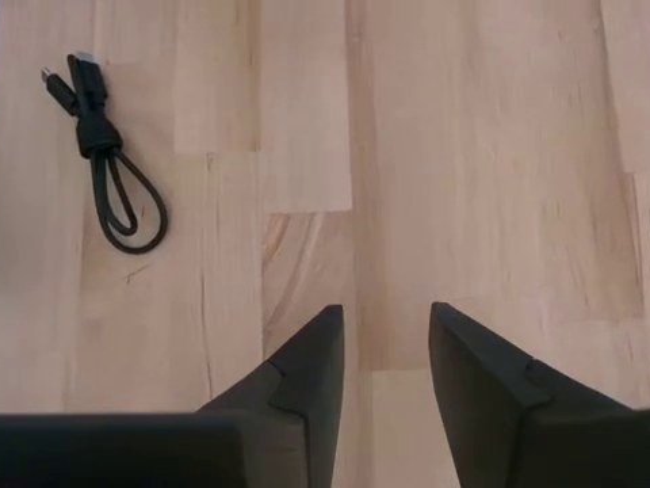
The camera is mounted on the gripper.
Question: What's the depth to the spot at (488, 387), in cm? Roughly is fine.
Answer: Somewhere near 7 cm.

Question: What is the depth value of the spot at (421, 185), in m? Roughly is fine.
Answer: The depth is 0.22 m.

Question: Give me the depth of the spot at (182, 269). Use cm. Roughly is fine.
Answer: It's roughly 23 cm from the lens.

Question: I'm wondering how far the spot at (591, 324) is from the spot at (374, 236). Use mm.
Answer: About 114 mm, straight-line.

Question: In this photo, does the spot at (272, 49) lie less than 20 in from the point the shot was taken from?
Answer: Yes

